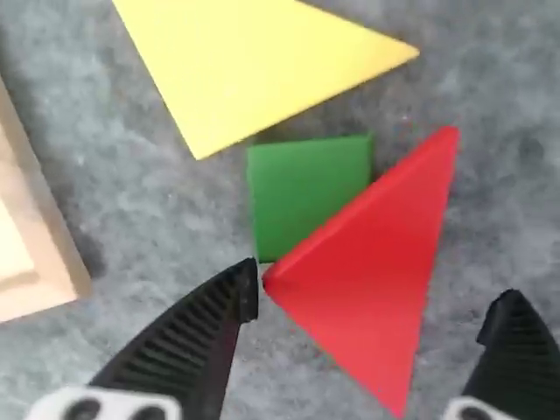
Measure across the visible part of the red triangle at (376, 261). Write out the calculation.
True size: about 3.7 cm
Opposite edges: (296, 245), (431, 273)
Size in pixels = sqrt((431 - 296)^2 + (273 - 245)^2) = 138 px
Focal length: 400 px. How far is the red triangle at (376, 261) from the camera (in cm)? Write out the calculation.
Depth = focal length * true size / size in pixels = 400 * 3.7 / 138 = 10.7 cm
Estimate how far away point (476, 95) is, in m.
0.114
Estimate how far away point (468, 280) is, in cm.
12.7
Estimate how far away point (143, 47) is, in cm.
11.0
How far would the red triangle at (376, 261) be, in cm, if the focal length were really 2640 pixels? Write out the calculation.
Depth = focal length * true size / size in pixels = 2640 * 3.7 / 138 = 70.8 cm
